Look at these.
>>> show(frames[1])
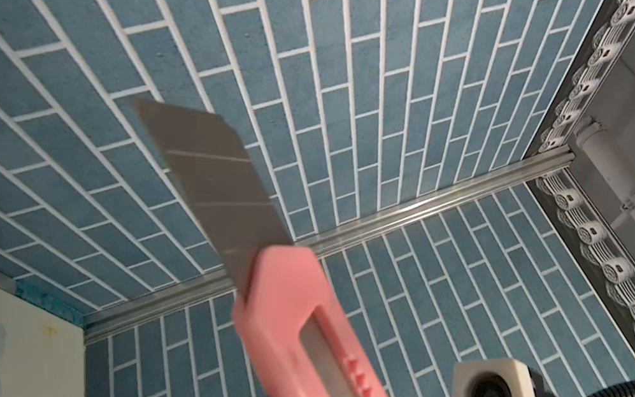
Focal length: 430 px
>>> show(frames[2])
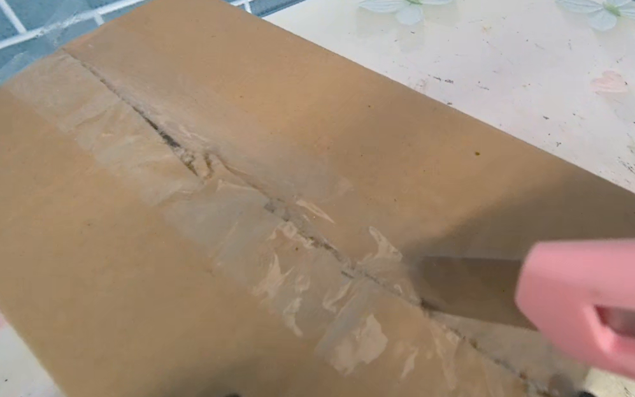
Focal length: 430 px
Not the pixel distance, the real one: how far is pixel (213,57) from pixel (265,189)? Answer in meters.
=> 0.077 m
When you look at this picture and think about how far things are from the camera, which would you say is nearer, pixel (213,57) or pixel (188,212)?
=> pixel (188,212)
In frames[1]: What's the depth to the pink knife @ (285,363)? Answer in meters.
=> 0.090 m
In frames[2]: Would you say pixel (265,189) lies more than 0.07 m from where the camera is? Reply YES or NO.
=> YES
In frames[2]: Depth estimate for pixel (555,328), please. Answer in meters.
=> 0.072 m
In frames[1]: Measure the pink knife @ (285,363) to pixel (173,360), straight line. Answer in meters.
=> 0.767 m
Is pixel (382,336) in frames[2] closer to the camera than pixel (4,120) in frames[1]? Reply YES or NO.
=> YES
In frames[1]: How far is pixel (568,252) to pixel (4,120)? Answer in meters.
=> 0.830 m
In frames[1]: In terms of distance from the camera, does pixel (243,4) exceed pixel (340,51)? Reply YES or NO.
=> NO
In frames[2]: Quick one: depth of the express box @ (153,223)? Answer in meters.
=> 0.139 m
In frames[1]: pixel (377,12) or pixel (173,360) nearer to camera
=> pixel (377,12)
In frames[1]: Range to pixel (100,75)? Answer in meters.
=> 0.440 m
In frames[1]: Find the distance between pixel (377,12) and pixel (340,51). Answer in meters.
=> 0.060 m
